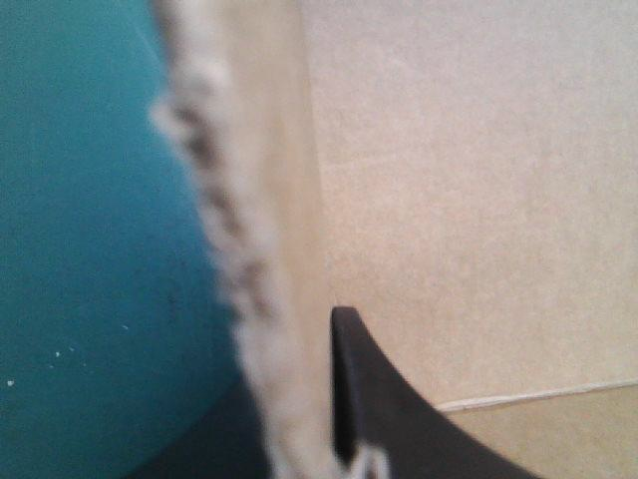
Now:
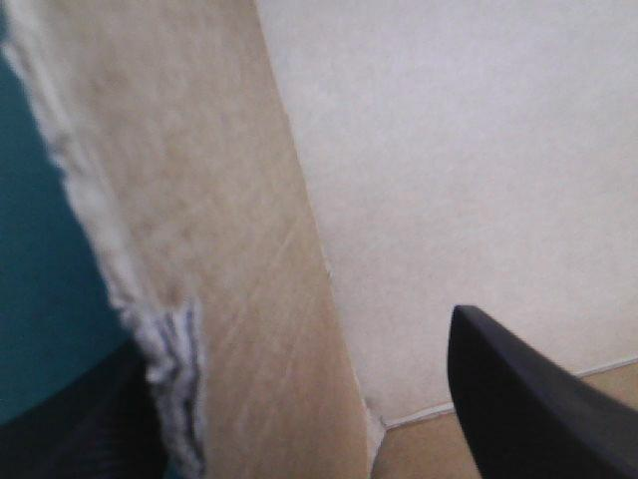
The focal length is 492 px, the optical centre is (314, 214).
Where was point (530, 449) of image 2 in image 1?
on the gripper
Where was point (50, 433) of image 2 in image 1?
on the gripper
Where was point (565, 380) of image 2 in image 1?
on the gripper
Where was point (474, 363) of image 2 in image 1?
on the gripper
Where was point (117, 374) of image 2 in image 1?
on the gripper
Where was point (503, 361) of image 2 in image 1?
on the gripper
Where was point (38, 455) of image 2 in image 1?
on the gripper
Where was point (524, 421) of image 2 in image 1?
on the gripper
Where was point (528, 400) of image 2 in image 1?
on the gripper
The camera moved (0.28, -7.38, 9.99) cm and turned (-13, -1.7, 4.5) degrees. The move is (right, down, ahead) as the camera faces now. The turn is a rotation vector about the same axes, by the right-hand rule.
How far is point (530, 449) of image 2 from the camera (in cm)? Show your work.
Match in image 1: it moves with the camera, so can't triangulate
Estimated depth: about 8.0 cm
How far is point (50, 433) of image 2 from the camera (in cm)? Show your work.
Match in image 1: it moves with the camera, so can't triangulate
Estimated depth: about 6.9 cm
